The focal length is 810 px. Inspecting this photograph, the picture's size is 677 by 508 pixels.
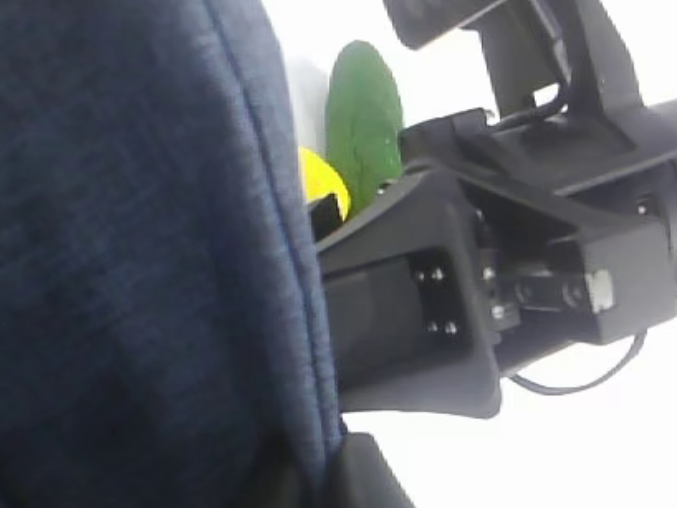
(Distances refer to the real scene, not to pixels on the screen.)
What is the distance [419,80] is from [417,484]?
20.3 cm

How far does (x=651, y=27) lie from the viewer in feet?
2.076

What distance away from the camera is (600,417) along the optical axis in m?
0.451

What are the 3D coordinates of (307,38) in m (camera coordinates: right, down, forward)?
(-0.015, -0.099, 0.379)

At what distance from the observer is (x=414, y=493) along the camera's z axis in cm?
34.9

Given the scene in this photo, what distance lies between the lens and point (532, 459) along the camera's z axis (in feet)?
1.333

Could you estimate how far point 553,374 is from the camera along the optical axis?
1.429 feet

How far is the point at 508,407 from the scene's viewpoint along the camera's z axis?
15.91 inches

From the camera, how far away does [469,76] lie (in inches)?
17.85

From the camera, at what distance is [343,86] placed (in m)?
0.369

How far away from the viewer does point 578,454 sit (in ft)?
1.414

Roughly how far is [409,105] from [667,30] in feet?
1.108

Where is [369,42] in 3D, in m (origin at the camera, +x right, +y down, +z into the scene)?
(0.015, -0.104, 0.406)

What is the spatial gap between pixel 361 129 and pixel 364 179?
2.3 centimetres

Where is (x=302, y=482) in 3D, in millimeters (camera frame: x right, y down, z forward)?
(-5, 28, 100)
